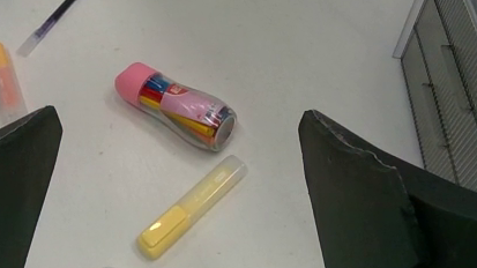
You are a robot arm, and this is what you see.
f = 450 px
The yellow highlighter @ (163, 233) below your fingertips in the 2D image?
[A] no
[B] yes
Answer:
B
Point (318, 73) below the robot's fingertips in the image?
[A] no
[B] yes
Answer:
A
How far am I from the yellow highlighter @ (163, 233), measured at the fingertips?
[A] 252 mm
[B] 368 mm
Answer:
A
